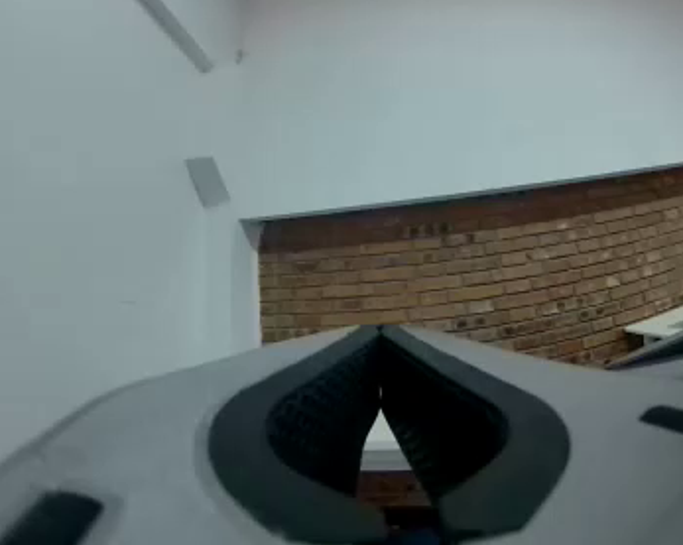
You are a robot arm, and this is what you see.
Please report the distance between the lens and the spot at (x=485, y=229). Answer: approximately 46.6 inches
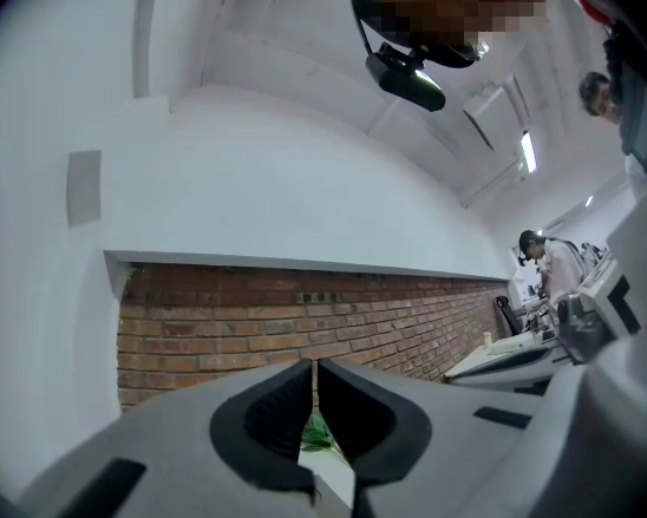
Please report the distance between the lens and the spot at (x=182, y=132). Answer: approximately 25.4 inches
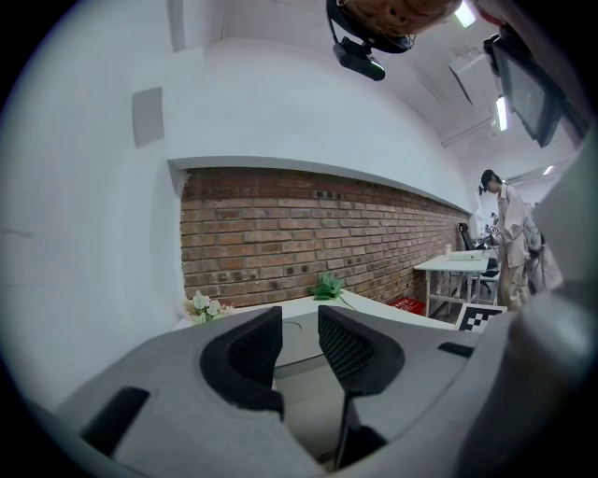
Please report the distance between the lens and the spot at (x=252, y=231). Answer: approximately 25.5 inches
